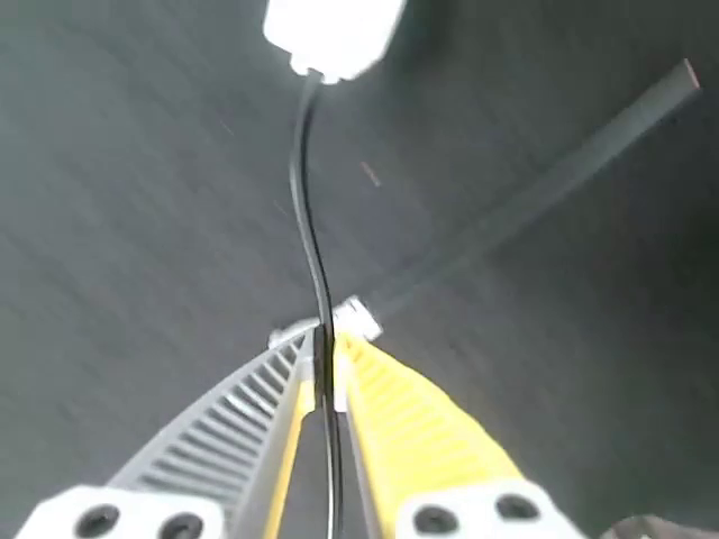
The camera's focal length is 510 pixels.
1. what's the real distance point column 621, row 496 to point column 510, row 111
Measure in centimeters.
19.7
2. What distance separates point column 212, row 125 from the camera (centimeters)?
17.1
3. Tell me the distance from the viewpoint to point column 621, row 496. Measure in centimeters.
24.7
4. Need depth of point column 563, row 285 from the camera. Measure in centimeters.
19.7
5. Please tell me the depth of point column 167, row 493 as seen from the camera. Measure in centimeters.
7.9
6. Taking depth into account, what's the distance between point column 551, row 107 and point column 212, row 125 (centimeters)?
11.2
